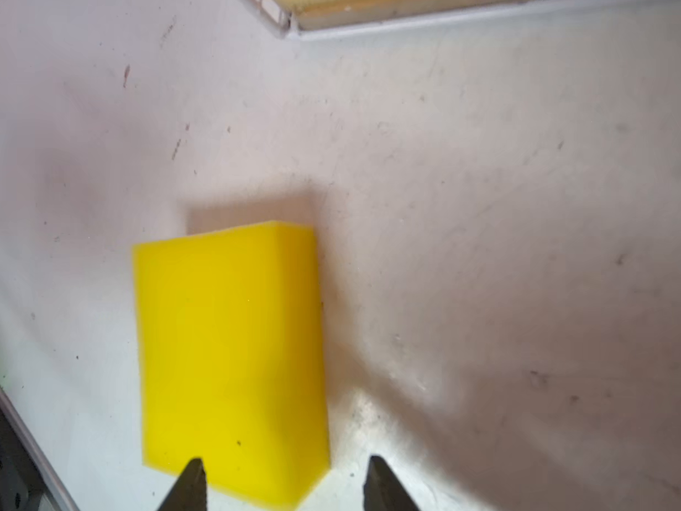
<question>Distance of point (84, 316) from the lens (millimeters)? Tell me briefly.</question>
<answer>That's 198 mm.</answer>
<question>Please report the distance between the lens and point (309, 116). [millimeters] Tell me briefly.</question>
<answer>Maybe 140 mm.</answer>
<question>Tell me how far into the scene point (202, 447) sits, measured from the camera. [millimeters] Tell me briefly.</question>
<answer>Around 123 mm.</answer>
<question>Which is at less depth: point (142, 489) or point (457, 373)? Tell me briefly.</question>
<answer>Should be point (457, 373).</answer>
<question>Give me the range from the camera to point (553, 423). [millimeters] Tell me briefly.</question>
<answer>Approximately 111 mm.</answer>
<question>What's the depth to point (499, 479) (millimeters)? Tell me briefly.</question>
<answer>115 mm or so.</answer>
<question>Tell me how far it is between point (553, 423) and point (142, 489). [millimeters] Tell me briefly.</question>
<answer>approx 188 mm</answer>
